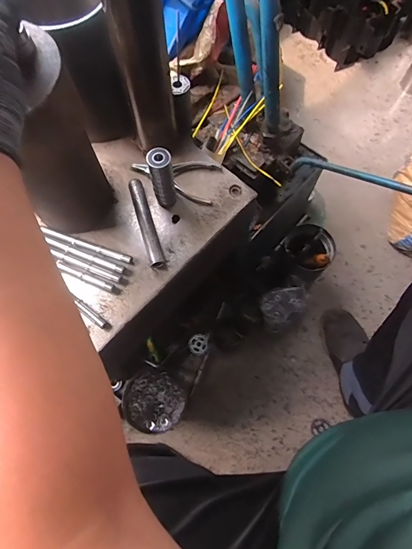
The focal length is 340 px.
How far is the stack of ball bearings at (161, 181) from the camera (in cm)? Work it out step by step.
Edges: (156, 147), (168, 209)
Actual size ≈ 8.9 cm
Apparent size = √((168 - 156)² + (209 - 147)²) = 63 px
Depth = focal length × actual size / apparent size = 340 × 8.9 / 63 = 48.0 cm
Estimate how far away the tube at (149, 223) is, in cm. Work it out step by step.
Edges: (132, 179), (159, 268)
Actual size ≈ 13.5 cm
Apparent size = √((159 - 132)² + (268 - 179)²) = 93 px
Depth = focal length × actual size / apparent size = 340 × 13.5 / 93 = 49.4 cm
